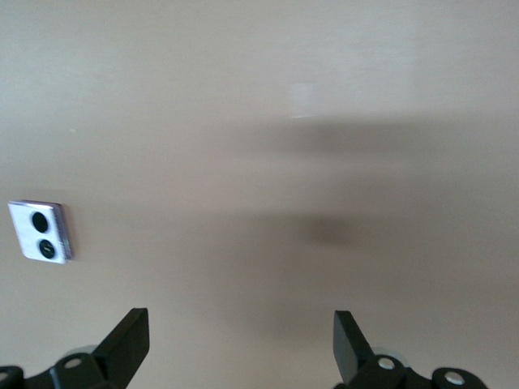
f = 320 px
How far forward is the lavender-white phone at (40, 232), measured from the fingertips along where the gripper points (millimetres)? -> 261 millimetres
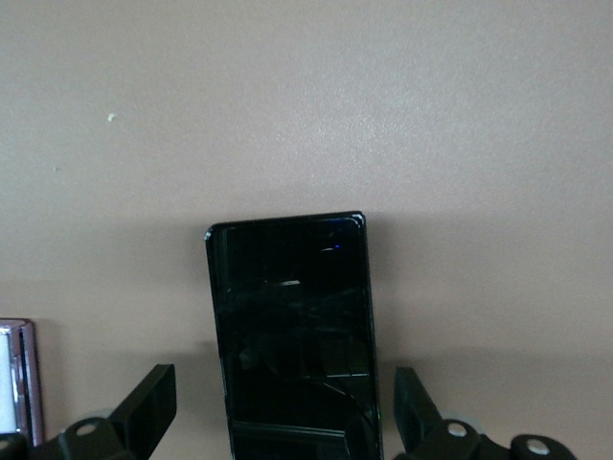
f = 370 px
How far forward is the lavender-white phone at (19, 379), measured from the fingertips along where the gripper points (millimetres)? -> 11 millimetres
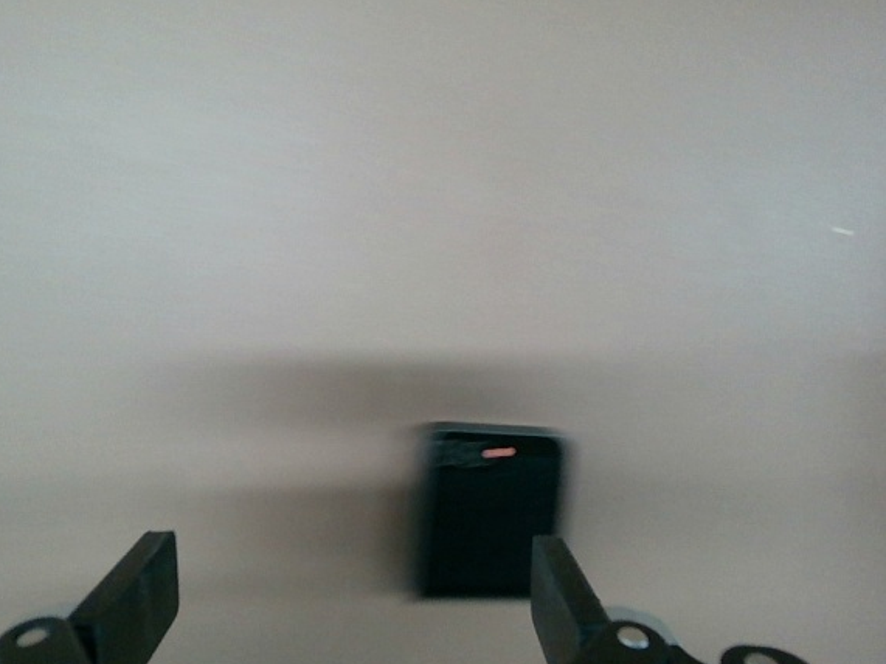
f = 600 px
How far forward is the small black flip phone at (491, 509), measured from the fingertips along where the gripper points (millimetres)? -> 103 millimetres
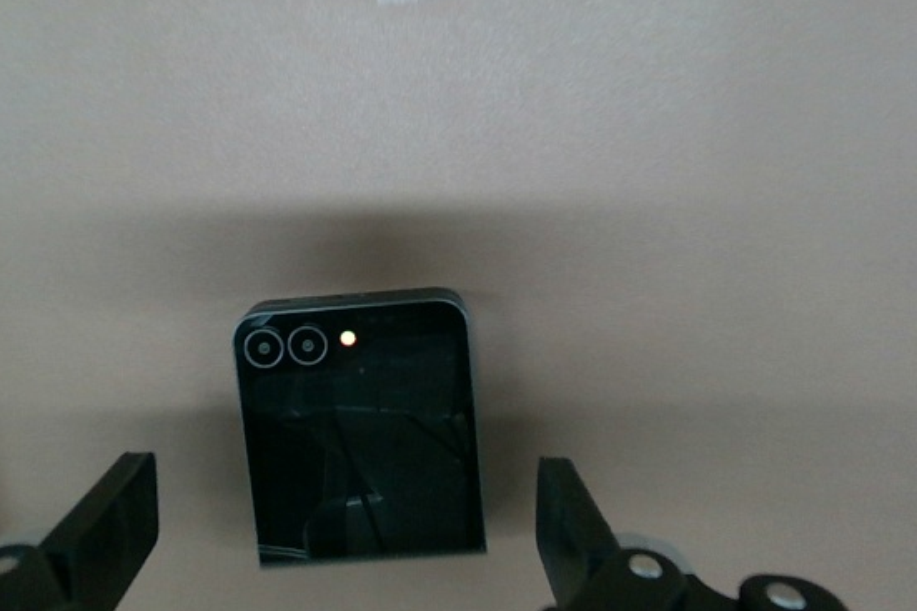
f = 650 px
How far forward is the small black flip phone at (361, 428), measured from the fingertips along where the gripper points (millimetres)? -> 22 millimetres
